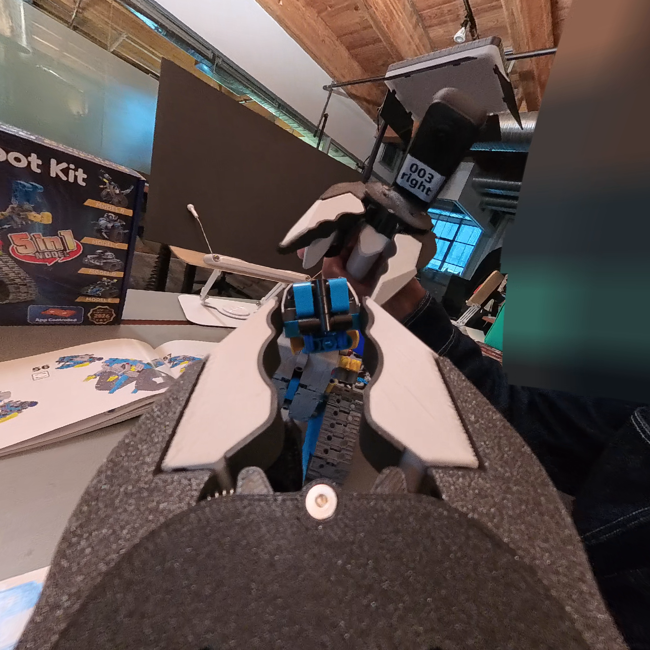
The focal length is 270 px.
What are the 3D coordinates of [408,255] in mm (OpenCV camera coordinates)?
(65, -54, 210)

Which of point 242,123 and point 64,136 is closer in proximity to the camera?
point 242,123

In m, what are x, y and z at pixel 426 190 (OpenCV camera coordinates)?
(0.094, -0.125, 0.253)

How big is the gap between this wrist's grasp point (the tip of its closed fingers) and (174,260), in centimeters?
340.9

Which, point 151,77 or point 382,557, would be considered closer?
point 382,557

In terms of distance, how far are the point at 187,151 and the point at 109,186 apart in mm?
163

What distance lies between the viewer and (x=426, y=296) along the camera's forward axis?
330 mm

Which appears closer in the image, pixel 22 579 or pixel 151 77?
pixel 22 579

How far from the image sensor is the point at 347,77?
159.10 inches

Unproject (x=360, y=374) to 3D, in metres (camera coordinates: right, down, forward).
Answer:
(0.041, 0.056, 0.312)

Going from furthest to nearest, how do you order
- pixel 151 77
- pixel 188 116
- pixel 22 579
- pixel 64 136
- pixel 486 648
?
1. pixel 151 77
2. pixel 64 136
3. pixel 188 116
4. pixel 22 579
5. pixel 486 648

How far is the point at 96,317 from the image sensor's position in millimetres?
402

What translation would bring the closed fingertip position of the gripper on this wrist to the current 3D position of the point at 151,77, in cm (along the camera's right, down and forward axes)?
(-185.7, -263.8, 277.2)

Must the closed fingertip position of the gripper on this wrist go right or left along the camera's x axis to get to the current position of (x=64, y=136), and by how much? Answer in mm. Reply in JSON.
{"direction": "left", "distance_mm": 2516}

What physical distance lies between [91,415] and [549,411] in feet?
1.570

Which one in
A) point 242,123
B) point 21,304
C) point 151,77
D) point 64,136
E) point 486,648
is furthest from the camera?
point 151,77

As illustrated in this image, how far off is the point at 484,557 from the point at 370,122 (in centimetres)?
601.1

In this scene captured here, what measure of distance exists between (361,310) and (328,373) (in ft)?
0.365

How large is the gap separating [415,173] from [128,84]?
402.3 cm

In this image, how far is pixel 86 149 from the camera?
9.072 feet

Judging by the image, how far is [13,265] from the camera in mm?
317

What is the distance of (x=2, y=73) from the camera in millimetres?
2277

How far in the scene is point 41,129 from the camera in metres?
2.521

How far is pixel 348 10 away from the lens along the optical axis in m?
3.244

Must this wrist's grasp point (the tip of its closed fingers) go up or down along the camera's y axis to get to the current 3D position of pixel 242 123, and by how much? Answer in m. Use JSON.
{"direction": "up", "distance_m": 0.355}

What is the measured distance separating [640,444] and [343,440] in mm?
272

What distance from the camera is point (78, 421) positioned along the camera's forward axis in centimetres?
23.5
